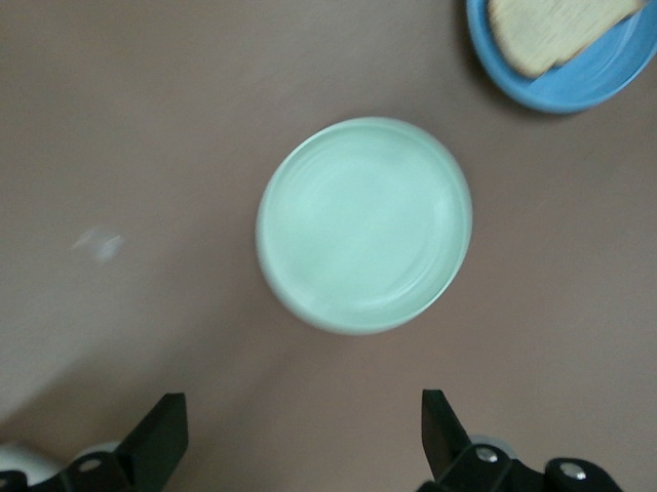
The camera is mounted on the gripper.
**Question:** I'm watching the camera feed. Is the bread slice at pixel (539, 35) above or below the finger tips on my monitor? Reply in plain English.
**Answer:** In the 2D image, the bread slice at pixel (539, 35) is above the finger tips.

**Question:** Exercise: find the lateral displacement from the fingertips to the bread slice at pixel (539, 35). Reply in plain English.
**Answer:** Something like 19.7 cm to the right.

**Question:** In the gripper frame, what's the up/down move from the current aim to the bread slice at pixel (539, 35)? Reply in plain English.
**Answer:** Shift 23.8 cm up to line up.

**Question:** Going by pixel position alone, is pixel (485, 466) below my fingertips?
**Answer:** Yes.

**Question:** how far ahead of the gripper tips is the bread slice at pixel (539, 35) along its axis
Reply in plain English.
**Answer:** Approx. 21.3 cm.

